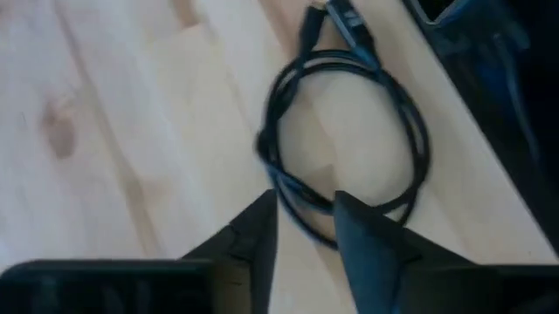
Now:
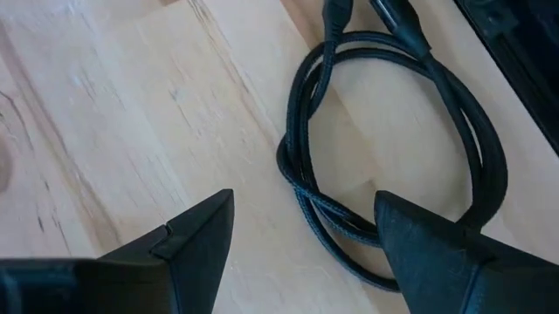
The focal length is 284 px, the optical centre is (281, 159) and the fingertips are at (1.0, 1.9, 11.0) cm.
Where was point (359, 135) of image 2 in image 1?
[322, 129]
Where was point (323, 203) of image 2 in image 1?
[289, 180]
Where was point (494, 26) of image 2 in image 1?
[447, 47]
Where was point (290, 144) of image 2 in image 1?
[265, 135]
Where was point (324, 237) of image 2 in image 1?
[287, 205]
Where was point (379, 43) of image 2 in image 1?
[343, 58]
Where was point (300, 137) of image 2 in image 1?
[274, 130]
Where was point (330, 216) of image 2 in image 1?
[292, 189]
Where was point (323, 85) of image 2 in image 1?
[292, 92]
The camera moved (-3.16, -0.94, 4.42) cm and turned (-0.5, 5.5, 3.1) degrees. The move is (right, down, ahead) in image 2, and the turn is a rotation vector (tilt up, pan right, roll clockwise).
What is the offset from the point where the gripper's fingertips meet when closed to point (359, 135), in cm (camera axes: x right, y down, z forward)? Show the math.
Match in image 1: (322, 129)
Lens distortion: small
Without the rotation = (322, 129) rotated by (0.5, -5.5, -3.1) degrees = (293, 125)
Disparity in x = 293 - 359 = -66 px
Pixels from centre = 293 - 281 = 12 px
Depth = (focal length * move right - pixels from centre * move ahead) / disparity = (284 * (-3.16) - 12 * 4.42) / (-66) = (-897.44 - 53.04) / (-66) = -950.48 / (-66) = 14.4 cm
Right of the camera = (x - centre x) * depth / focal length = (359 - 281) * 14.4 / 284 = 4.0 cm
Down from the camera = (y - centre y) * depth / focal length = (135 - 159) * 14.4 / 284 = -1.2 cm
Offset = (right, down, depth) - fingertips = (4.0, -1.2, 14.4) - (1.0, 1.9, 11.0) = (3.0, -3.1, 3.4) cm
Would the fingertips close on that exact spot? no
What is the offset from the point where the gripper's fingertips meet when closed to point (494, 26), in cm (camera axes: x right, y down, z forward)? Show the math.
Match in image 1: (447, 47)
Lens distortion: small
Without the rotation = (447, 47) rotated by (0.5, -5.5, -3.1) degrees = (407, 42)
Disparity in x = 407 - 494 = -87 px
Pixels from centre = 407 - 281 = 126 px
Depth = (focal length * move right - pixels from centre * move ahead) / disparity = (284 * (-3.16) - 126 * 4.42) / (-87) = (-897.44 - 556.92) / (-87) = -1454.36 / (-87) = 16.7 cm
Right of the camera: about 12.7 cm
Down from the camera: about -8.0 cm
Offset = (right, down, depth) - fingertips = (12.7, -8.0, 16.7) - (1.0, 1.9, 11.0) = (11.7, -9.9, 5.7) cm
Would the fingertips close on that exact spot? no
